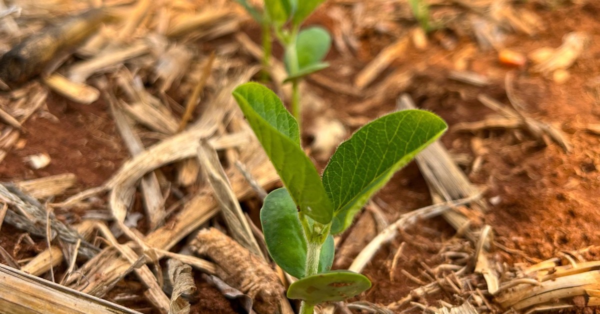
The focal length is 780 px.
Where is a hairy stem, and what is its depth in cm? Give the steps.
Location: (293, 71)
Edges: (291, 29), (300, 129)
Span in the image = sqrt((300 - 291)**2 + (129 - 29)**2) = 100 px
True span ~ 3.9 cm
Distance from the camera = focal length * true span / span in the image = 780 * 3.9 / 100 = 30.4 cm
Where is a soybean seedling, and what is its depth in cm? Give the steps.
Location: (327, 195)
Edges: (291, 298), (375, 119)
Span in the image = sqrt((375 - 291)**2 + (298 - 119)**2) = 198 px
True span ~ 5.1 cm
Distance from the camera = focal length * true span / span in the image = 780 * 5.1 / 198 = 20.1 cm
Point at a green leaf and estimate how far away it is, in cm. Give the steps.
Location: (285, 149)
Edges: (246, 83), (327, 223)
Span in the image = sqrt((327 - 246)**2 + (223 - 83)**2) = 162 px
True span ~ 4.0 cm
Distance from the camera = focal length * true span / span in the image = 780 * 4.0 / 162 = 19.3 cm
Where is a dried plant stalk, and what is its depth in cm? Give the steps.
Location: (178, 225)
Edges: (79, 286), (272, 167)
Span in the image = sqrt((272 - 79)**2 + (286 - 167)**2) = 227 px
True span ~ 7.4 cm
Distance from the camera = focal length * true span / span in the image = 780 * 7.4 / 227 = 25.4 cm
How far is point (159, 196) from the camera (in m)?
0.27
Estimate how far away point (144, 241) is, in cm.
24.5
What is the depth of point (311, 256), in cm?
20.9
